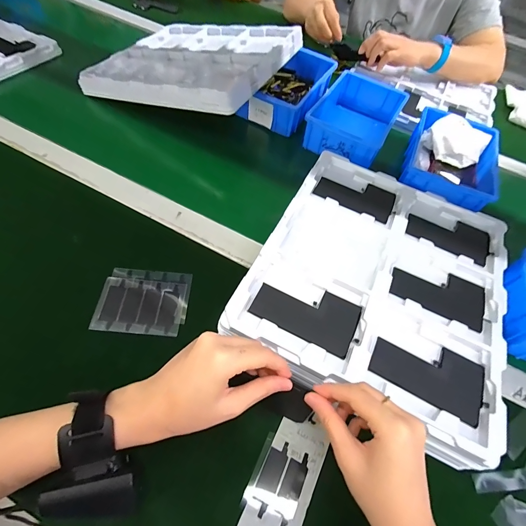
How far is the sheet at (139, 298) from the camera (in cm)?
35.0
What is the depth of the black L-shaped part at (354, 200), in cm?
42.2
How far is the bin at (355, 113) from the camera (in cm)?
55.1
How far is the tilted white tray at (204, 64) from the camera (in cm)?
54.2
